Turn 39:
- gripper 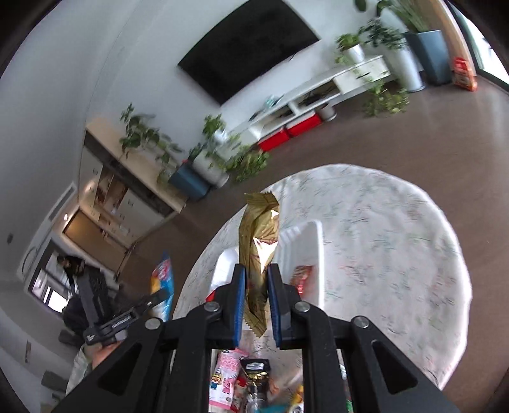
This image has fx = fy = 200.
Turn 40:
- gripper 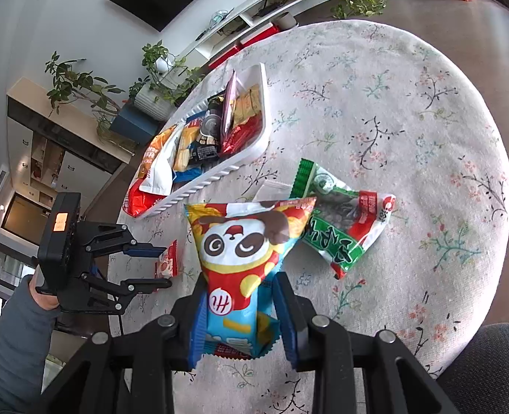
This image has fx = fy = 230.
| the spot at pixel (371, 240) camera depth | 0.4ft |
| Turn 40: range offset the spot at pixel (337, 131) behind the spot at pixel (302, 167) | 0.1ft |
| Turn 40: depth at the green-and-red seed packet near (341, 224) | 0.5ft |
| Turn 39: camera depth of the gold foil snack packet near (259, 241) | 0.4ft |
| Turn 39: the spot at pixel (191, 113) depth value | 6.6ft |
